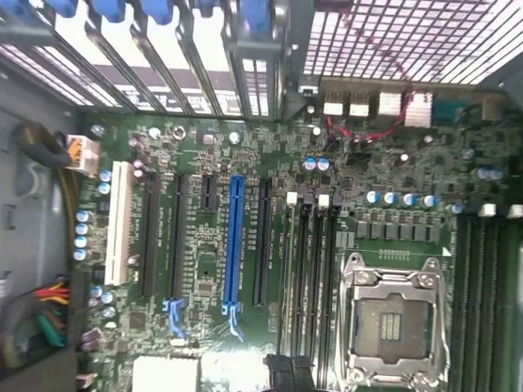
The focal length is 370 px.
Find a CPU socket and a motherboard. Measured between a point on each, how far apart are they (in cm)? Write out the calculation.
CPU socket: pixel (396, 342), depth ≈ 26.3 cm
Motherboard: pixel (237, 243), depth ≈ 26.0 cm
Gap in the image plane ≈ 13.3 cm
Depth gap = 26.3 − 26.0 = 0.3 cm
Total distance = √(gap in the image plane² + depth gap²) = √(13.3² + 0.3²) = 13.3 cm
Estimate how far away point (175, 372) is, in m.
0.259
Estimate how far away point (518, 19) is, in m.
0.162
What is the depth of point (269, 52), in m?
0.166
